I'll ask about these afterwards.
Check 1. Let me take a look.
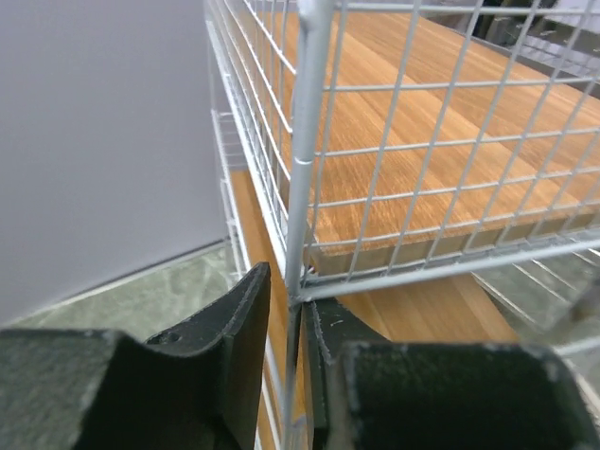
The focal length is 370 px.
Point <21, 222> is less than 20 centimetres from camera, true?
no
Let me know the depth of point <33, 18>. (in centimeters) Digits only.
34
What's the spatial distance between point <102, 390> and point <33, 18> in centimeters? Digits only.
43
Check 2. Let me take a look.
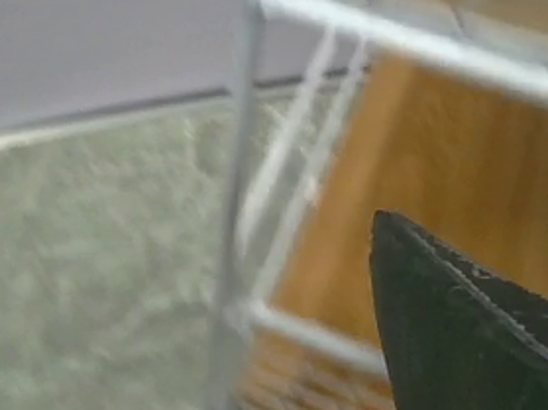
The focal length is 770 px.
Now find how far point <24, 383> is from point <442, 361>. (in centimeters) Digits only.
41
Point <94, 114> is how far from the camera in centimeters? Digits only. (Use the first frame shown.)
42
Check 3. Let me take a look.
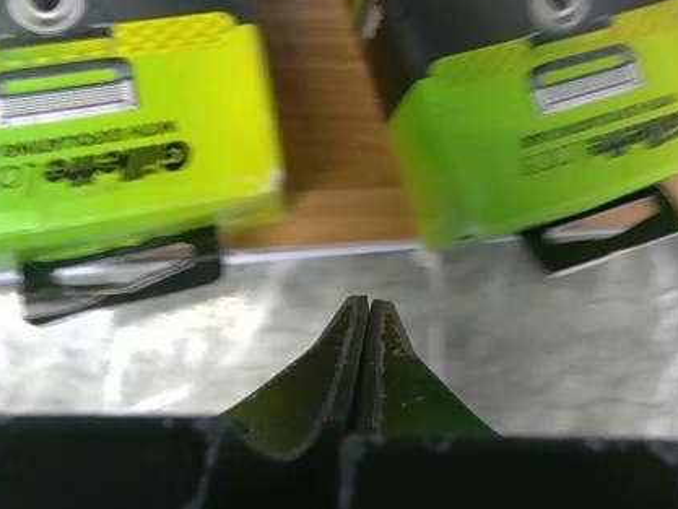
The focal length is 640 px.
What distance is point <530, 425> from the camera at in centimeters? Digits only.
23
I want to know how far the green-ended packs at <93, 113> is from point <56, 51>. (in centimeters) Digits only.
2
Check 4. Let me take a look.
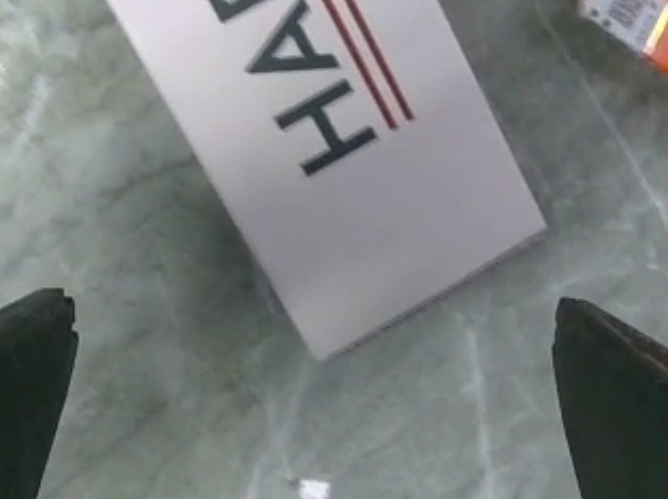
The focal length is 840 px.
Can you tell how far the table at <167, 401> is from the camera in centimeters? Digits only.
21
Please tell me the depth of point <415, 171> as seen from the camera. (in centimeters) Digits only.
17
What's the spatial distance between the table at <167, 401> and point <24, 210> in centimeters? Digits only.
6
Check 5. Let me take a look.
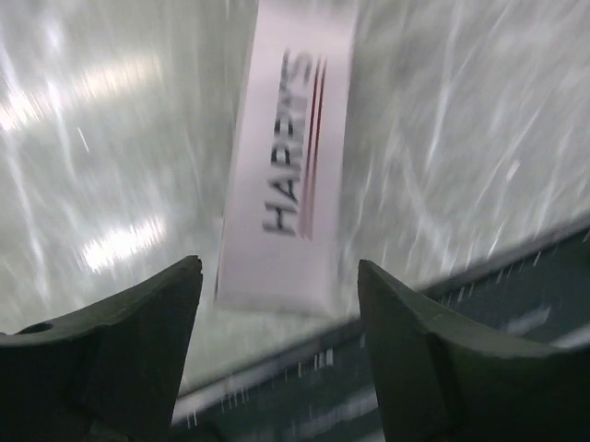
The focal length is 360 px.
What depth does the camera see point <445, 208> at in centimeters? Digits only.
30
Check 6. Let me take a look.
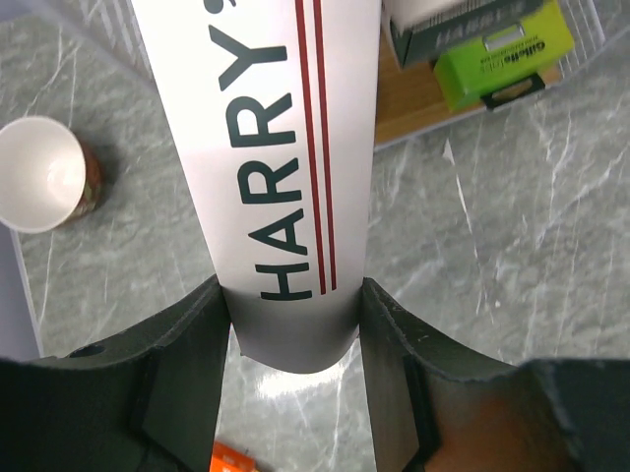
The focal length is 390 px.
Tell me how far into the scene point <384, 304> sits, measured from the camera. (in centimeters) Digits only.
11
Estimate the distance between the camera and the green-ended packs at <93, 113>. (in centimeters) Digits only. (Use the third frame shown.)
16
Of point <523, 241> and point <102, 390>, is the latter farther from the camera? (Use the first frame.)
no
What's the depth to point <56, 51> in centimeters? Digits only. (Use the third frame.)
16
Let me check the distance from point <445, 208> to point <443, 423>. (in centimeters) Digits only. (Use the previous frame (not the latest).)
26
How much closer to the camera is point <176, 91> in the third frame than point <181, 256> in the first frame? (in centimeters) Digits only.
48
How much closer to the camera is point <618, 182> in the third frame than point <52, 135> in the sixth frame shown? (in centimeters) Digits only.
23
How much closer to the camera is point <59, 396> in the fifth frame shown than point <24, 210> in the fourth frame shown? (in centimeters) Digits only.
13
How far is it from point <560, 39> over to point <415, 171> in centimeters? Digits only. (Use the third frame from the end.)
7
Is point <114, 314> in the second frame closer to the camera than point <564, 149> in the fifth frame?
no
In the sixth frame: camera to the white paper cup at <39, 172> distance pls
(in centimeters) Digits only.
42
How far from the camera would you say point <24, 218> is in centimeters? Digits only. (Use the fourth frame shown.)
19
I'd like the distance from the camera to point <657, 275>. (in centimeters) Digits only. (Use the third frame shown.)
24
